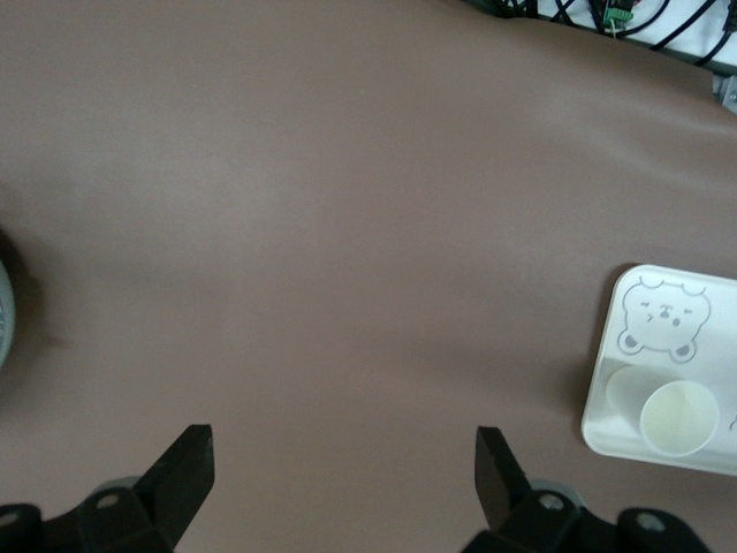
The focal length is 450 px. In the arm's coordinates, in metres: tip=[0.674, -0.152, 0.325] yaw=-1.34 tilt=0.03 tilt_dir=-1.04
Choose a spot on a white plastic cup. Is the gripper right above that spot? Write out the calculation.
White plastic cup: at (674, 414)
Going straight down, the gripper lands at: (353, 314)
Offset right in the image ≈ 0.314 m
Offset up in the image ≈ -0.094 m
Image right, in the arm's axes = (cos(yaw), sin(yaw)) = (cos(-1.34), sin(-1.34)) = (0.229, -0.973)
Image up, in the arm's axes = (-sin(yaw), cos(yaw)) = (0.973, 0.229)
Move = offset right × image right + offset up × image up = 0.314 × (0.229, -0.973) + (-0.094) × (0.973, 0.229) = (-0.020, -0.327) m
Goal = tip + move = (0.674, -0.152) + (-0.020, -0.327) = (0.654, -0.479) m
Length of the move = √((-0.020)² + (-0.327)²) = 0.328 m
Lined up (within 0.02 m)? 0.328 ≥ 0.02, so no
